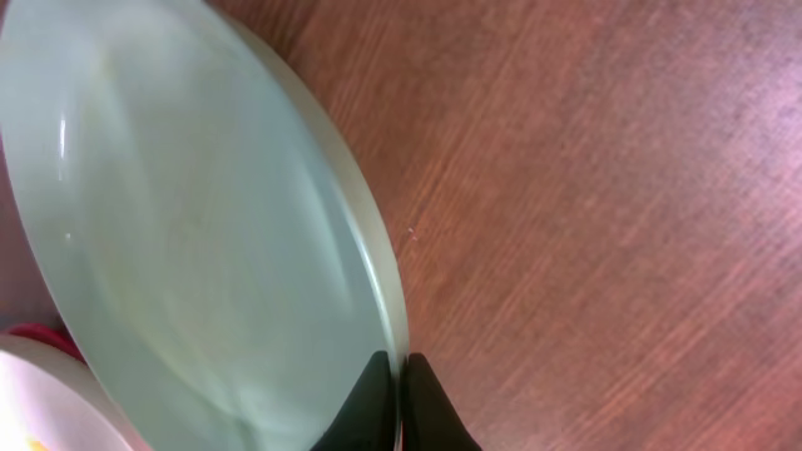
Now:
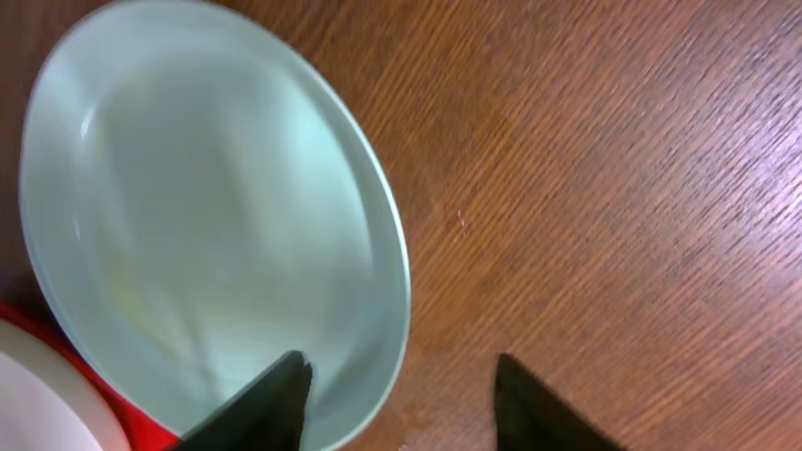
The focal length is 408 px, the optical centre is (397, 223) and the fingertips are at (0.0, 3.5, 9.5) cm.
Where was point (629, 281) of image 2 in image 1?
[571, 283]
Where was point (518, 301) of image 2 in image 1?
[472, 307]
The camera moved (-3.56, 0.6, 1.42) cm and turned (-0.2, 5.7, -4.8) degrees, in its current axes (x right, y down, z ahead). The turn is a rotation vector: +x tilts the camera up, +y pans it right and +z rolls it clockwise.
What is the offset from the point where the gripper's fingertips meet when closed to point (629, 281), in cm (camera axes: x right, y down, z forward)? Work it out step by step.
Same point in image 1: (571, 283)
Lens distortion: small
With the camera's turn undone = (571, 283) rotated by (0.2, -5.7, 4.8) degrees = (520, 292)
Shift in x = 520 - 629 = -109 px
Pixels from centre = 520 - 397 = 123 px
Depth = (focal length × move right - pixels from centre × move ahead) / shift = (408 × (-3.56) - 123 × 1.42) / (-109) = (-1452.48 - 174.66) / (-109) = -1627.14 / (-109) = 14.9 cm
Right of the camera = (x - centre x) × depth / focal length = (629 - 397) × 14.9 / 408 = 8.5 cm
Down from the camera = (y - centre y) × depth / focal length = (281 - 223) × 14.9 / 408 = 2.1 cm
From the fingertips = (right, down, depth) - fingertips = (8.5, 2.1, 14.9) - (0.0, 3.5, 9.5) = (8.5, -1.4, 5.4) cm
Between the fingers? no
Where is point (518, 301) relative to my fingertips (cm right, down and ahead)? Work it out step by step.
Same point in image 1: (472, 307)
Lens distortion: small
With the camera's turn undone = (472, 307) rotated by (0.2, -5.7, 4.8) degrees = (424, 309)
Shift in x = 424 - 518 = -94 px
Pixels from centre = 424 - 397 = 27 px
Depth = (focal length × move right - pixels from centre × move ahead) / shift = (408 × (-3.56) - 27 × 1.42) / (-94) = (-1452.48 - 38.34) / (-94) = -1490.82 / (-94) = 15.9 cm
Right of the camera = (x - centre x) × depth / focal length = (518 - 397) × 15.9 / 408 = 4.7 cm
Down from the camera = (y - centre y) × depth / focal length = (301 - 223) × 15.9 / 408 = 3.0 cm
From the fingertips = (right, down, depth) - fingertips = (4.7, 3.0, 15.9) - (0.0, 3.5, 9.5) = (4.7, -0.5, 6.4) cm
Between the fingers? no
